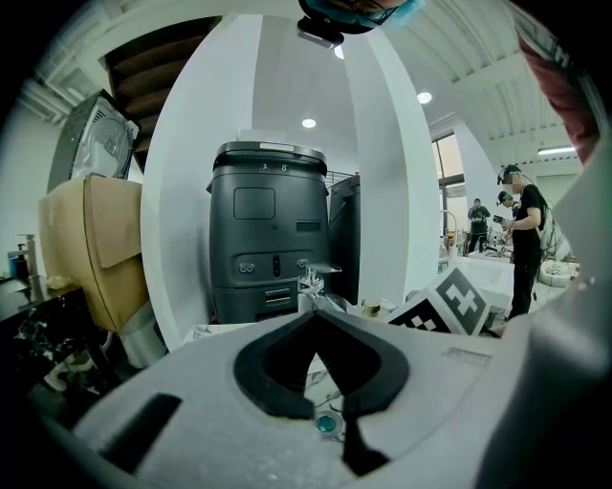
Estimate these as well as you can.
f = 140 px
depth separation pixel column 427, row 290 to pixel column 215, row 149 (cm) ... 69.1
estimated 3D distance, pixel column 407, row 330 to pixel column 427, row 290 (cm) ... 5.5
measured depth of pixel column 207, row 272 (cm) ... 73.8
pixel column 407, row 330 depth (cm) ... 6.5
